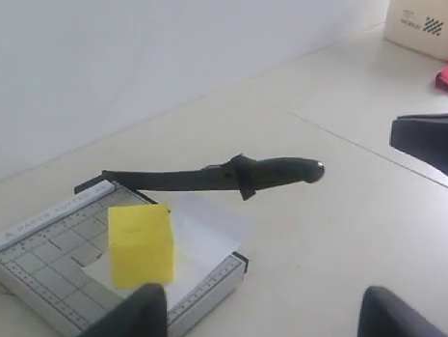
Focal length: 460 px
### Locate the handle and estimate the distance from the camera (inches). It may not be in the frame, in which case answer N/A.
[286, 172], 17 in

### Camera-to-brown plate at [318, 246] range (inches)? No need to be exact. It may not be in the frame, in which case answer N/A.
N/A

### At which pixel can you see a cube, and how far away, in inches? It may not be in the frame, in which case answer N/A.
[141, 245], 18 in

